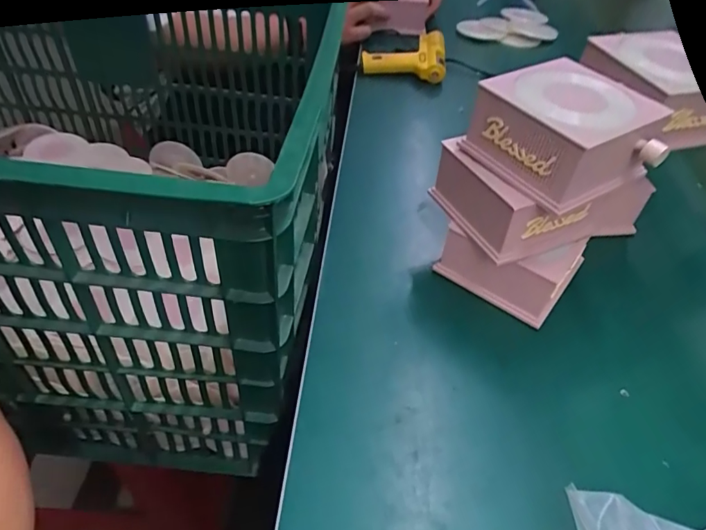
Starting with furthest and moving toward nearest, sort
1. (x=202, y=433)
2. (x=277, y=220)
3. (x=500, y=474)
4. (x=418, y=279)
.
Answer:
(x=202, y=433), (x=418, y=279), (x=500, y=474), (x=277, y=220)

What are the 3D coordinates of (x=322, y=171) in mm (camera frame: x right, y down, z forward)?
(-36, -110, 574)

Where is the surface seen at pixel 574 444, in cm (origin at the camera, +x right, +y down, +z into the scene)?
(16.7, 13.5, 36.7)

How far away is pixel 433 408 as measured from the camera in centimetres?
37.5

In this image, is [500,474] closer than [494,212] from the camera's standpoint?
Yes

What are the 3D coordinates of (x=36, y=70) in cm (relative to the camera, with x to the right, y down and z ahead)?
(-46.2, -28.4, 71.0)

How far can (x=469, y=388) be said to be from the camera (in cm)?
39.3

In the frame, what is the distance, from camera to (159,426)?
1.731 feet

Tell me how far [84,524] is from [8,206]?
725 millimetres

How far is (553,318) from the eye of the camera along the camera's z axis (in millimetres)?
428

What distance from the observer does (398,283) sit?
46.4cm

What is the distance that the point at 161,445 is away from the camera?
0.565m

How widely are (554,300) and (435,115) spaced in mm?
464

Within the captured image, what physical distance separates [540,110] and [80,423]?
1.782 ft

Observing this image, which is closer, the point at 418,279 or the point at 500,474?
the point at 500,474

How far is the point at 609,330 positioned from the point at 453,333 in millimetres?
137

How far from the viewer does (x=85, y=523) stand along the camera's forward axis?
0.811 meters

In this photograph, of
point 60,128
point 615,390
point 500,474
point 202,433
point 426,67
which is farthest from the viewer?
point 60,128

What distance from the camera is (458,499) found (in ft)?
1.071

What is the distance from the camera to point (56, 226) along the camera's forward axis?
1.031 feet

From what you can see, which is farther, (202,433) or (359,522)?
(202,433)

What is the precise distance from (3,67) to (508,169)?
0.730 m

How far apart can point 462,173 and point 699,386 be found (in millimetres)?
261
